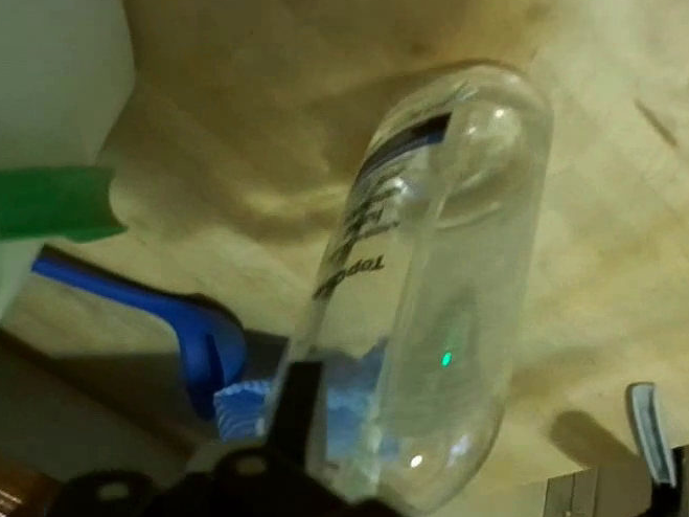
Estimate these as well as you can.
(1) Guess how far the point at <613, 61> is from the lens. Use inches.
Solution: roughly 13 inches
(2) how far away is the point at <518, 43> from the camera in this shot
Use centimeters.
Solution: roughly 33 centimeters
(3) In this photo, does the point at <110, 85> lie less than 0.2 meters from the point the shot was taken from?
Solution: no
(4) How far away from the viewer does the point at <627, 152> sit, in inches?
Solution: roughly 14 inches
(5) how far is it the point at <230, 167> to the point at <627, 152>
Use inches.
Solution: roughly 8 inches
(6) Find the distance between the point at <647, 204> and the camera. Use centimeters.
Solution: roughly 37 centimeters
